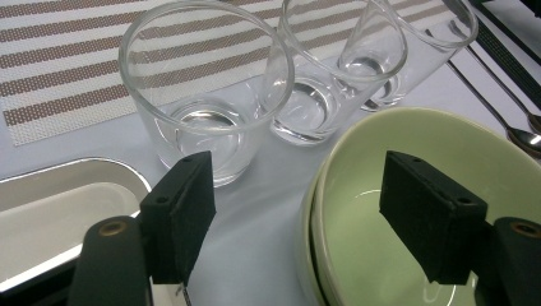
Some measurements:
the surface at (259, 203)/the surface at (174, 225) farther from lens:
the surface at (259, 203)
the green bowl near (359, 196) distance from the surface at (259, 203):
6 cm
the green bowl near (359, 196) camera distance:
17 cm
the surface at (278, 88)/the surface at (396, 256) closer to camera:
the surface at (278, 88)
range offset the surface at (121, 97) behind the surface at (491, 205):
4 cm
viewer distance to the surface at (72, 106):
18 cm
